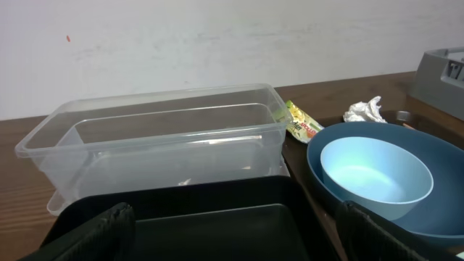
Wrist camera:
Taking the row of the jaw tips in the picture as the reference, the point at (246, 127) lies above it.
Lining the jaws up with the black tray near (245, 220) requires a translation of 14 mm right and 151 mm down.
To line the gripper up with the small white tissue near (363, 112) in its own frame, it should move 237 mm right and 85 mm down.
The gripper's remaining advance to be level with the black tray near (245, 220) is 138 mm.
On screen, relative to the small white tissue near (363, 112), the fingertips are lower.
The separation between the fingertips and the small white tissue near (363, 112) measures 415 mm.
